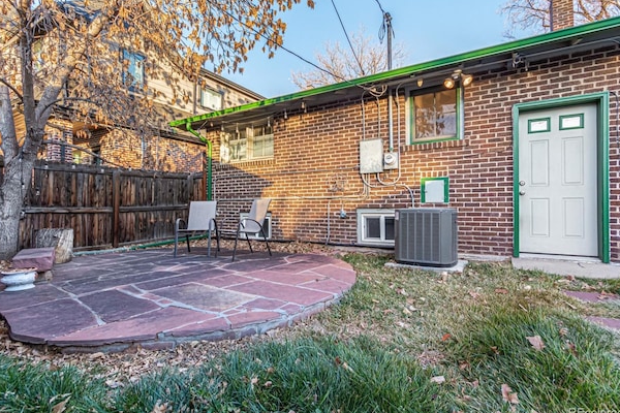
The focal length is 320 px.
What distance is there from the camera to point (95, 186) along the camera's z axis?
5.54 m

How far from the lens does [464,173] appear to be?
4672 millimetres

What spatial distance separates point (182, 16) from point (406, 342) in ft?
15.3

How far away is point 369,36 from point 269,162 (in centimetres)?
1198

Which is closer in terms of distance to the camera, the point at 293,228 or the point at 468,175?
the point at 468,175

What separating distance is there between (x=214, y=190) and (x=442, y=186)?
4992mm

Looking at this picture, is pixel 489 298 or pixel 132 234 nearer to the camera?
pixel 489 298

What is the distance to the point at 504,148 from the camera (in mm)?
4388

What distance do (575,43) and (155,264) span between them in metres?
5.86

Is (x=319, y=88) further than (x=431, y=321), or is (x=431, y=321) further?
(x=319, y=88)

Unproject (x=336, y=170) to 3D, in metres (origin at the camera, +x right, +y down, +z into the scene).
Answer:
(0.47, -0.65, 5.74)

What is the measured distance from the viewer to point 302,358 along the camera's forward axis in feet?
5.37

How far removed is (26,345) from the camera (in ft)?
6.16

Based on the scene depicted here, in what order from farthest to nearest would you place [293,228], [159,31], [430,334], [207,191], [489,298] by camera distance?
1. [207,191]
2. [293,228]
3. [159,31]
4. [489,298]
5. [430,334]

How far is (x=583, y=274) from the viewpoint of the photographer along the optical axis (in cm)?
349

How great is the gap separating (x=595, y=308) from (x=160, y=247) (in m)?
6.38

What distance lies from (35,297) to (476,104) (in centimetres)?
556

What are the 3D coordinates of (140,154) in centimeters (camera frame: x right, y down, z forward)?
(-537, -165, 988)

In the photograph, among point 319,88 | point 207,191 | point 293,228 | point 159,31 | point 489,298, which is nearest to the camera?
point 489,298

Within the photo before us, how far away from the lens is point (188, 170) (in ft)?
40.0

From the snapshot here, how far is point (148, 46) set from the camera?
461 cm

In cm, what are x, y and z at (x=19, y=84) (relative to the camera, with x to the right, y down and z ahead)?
(-542, -228, 577)

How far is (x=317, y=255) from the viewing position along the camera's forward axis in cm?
488
